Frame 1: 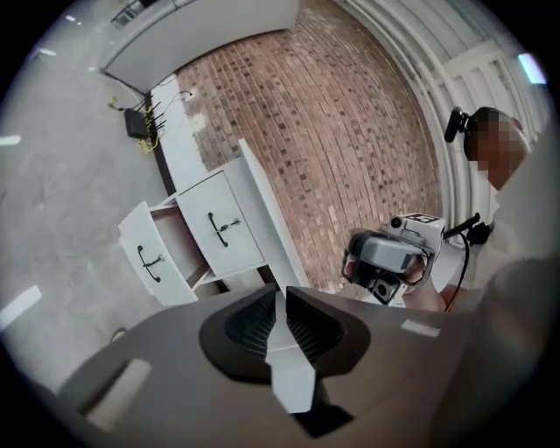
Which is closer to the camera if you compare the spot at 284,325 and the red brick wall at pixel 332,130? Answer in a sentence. The spot at 284,325 is closer to the camera.
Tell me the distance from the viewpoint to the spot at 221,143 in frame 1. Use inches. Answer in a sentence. I'd estimate 32.1 inches.
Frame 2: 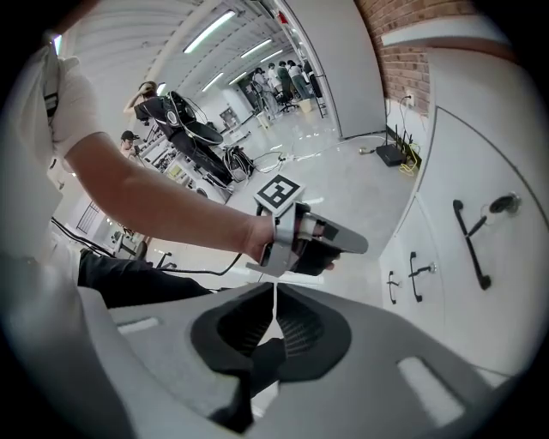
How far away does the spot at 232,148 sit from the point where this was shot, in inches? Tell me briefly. Roughly 56.5 inches.
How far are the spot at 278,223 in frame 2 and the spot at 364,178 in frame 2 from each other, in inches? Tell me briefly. Straight line: 36.2 inches.
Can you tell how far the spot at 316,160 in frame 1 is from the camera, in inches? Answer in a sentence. That's 33.4 inches.
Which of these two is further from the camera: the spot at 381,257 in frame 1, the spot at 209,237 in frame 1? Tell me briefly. The spot at 209,237 in frame 1, I'd say.
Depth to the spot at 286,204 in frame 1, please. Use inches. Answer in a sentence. I'd estimate 35.9 inches.
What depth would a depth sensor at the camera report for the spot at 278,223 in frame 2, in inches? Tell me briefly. Roughly 7.2 inches.
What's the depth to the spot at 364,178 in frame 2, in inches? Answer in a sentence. That's 31.0 inches.
